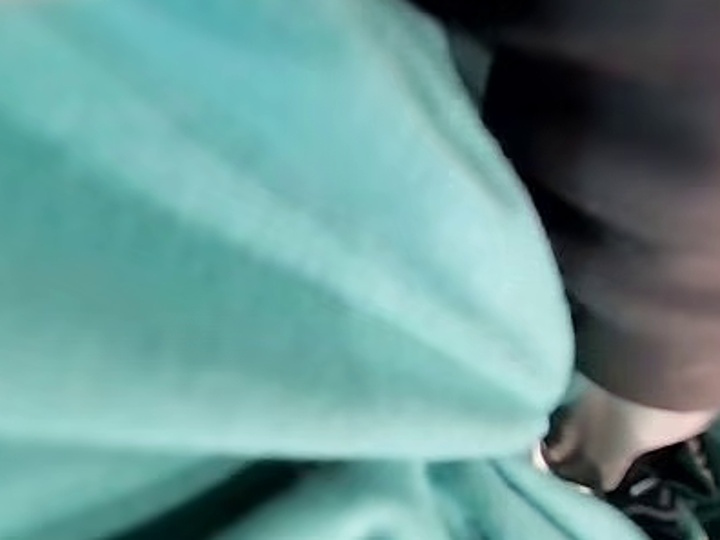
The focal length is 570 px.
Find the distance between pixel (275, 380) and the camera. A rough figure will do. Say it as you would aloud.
Six centimetres
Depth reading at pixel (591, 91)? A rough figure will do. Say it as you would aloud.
Seven centimetres
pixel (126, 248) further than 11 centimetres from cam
No
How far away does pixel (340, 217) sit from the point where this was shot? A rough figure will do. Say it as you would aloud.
Six centimetres
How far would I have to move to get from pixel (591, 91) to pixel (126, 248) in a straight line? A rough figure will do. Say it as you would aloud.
Six centimetres
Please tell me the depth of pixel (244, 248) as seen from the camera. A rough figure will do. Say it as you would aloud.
Six centimetres
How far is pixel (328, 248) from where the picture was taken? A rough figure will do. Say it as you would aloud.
Six centimetres
